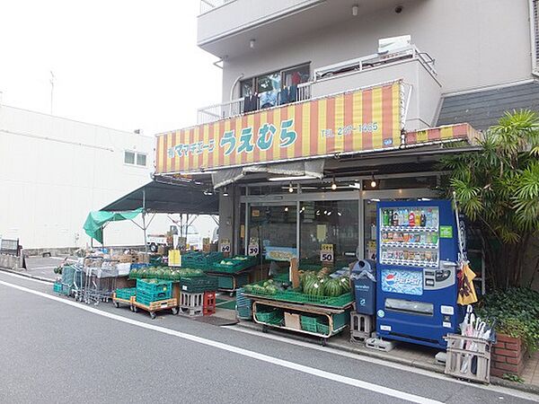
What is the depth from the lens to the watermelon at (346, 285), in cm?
720.7
